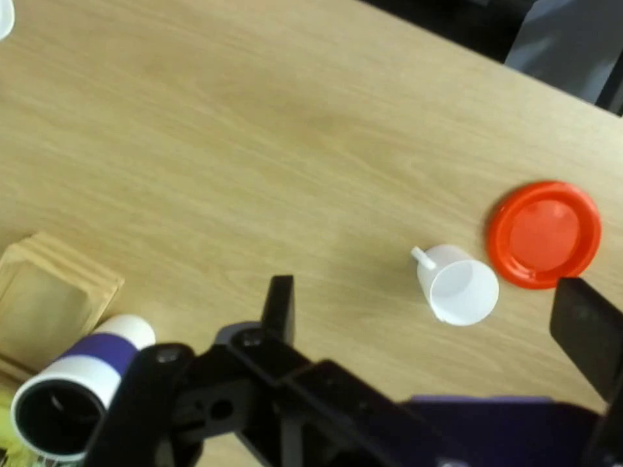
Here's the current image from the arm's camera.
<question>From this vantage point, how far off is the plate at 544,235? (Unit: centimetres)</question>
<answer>57</answer>
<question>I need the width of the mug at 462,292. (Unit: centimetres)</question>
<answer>7</answer>
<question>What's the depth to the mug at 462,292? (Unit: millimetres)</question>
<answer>506</answer>
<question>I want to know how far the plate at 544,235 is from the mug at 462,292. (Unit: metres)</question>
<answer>0.14</answer>
